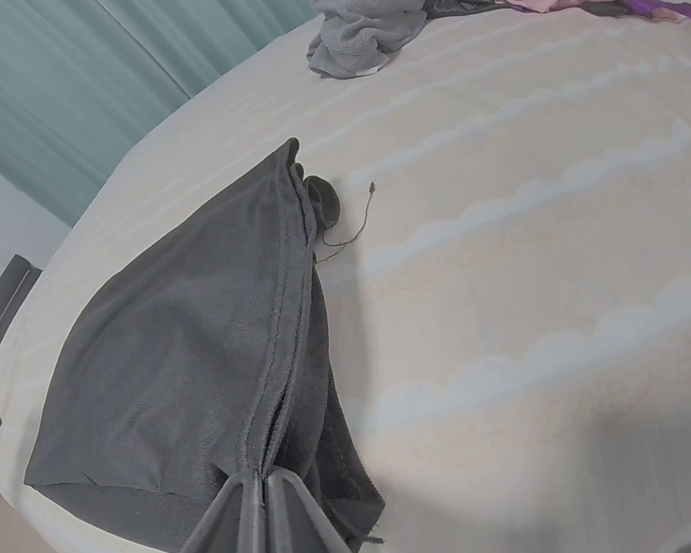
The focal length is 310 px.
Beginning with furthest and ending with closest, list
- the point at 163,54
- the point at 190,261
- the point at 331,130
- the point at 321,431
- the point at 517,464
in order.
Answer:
the point at 163,54, the point at 331,130, the point at 190,261, the point at 321,431, the point at 517,464

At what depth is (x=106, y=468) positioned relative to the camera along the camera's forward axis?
0.387 ft

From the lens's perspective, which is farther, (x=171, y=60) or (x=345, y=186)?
(x=171, y=60)

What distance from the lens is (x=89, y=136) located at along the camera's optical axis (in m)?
1.396

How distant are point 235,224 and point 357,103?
0.622 ft

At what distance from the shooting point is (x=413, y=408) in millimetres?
109

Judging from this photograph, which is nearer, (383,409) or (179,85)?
(383,409)

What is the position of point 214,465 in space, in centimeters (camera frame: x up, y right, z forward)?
(-7.5, -4.9, 10.0)

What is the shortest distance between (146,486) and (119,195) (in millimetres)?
752

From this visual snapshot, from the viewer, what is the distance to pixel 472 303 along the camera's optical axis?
0.126m

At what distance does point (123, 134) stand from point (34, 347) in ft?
5.466

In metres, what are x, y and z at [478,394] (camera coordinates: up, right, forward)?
(-0.039, 0.048, 0.103)

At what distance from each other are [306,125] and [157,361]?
262 millimetres

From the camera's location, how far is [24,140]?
125.9cm

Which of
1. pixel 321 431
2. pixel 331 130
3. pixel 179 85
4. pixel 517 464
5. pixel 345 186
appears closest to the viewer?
pixel 517 464

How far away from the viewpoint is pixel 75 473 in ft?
0.406

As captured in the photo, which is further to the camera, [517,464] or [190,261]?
[190,261]

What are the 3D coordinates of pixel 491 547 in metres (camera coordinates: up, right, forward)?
(-0.076, 0.049, 0.071)

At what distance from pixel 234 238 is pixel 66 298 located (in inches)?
17.66

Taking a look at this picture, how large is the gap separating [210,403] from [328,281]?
8.6cm

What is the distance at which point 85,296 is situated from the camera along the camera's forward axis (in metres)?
0.334

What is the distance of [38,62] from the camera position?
97.5cm

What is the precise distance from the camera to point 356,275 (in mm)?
161
